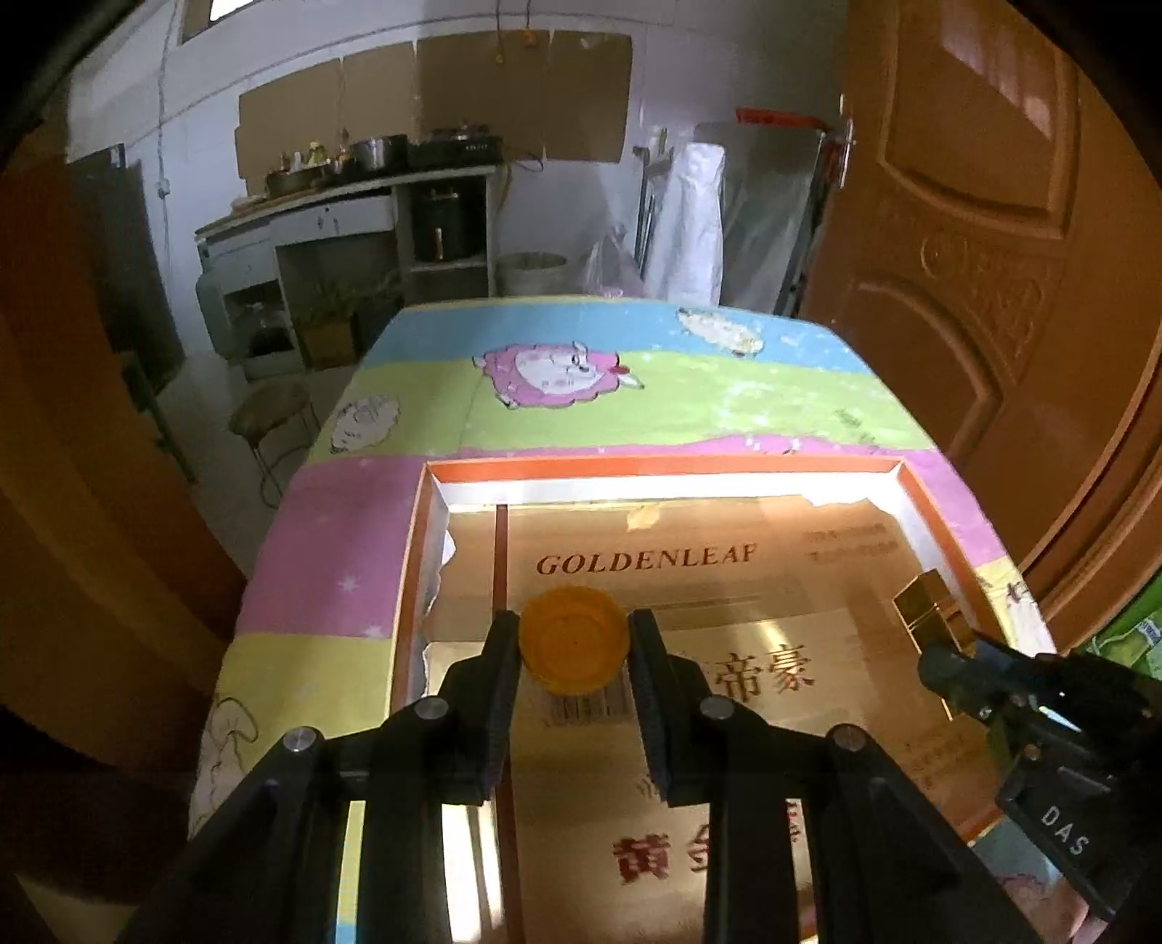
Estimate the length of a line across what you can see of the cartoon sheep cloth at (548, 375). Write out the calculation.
Actual span ≈ 11.1 cm
Edge pixels: (490, 378), (629, 371)
Span in pixels = sqrt((629 - 490)^2 + (378 - 371)^2) = 139 px
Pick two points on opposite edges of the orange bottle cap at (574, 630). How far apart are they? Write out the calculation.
Actual span ≈ 3.0 cm
Edge pixels: (574, 586), (574, 695)
Span in pixels = 695 - 586 = 109 px
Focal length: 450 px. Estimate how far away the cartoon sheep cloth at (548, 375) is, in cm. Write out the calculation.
Depth = focal length * actual span / span in pixels = 450 * 11.1 / 139 = 35.9 cm
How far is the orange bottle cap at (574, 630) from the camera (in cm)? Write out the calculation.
Depth = focal length * actual span / span in pixels = 450 * 3.0 / 109 = 12.4 cm
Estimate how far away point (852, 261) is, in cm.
71.7
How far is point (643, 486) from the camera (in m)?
0.238
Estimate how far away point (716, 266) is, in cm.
120.6
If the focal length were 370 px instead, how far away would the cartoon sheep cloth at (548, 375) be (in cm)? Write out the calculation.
Depth = focal length * actual span / span in pixels = 370 * 11.1 / 139 = 29.5 cm
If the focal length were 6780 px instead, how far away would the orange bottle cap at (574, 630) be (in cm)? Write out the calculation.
Depth = focal length * actual span / span in pixels = 6780 * 3.0 / 109 = 186.6 cm
